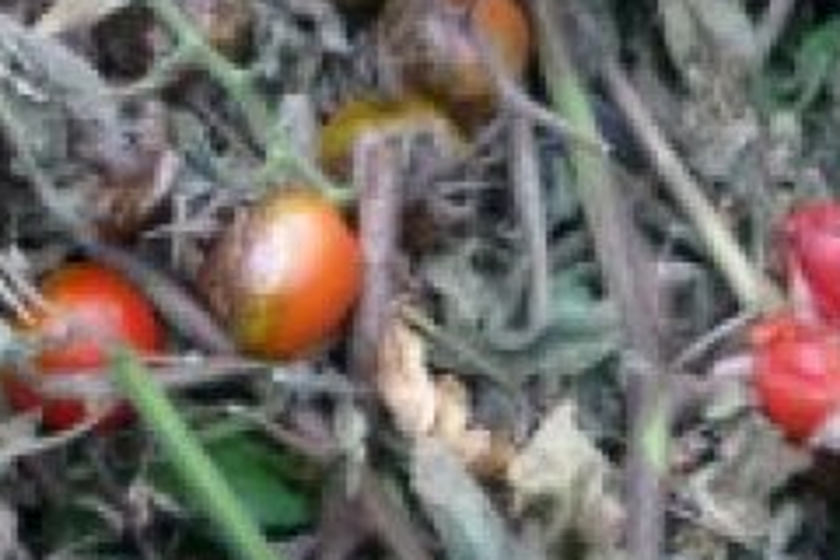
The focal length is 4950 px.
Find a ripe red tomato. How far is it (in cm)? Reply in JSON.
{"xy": [82, 341], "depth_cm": 105.0}
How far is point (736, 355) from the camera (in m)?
1.087
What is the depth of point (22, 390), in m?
1.055
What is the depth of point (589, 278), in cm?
109.9
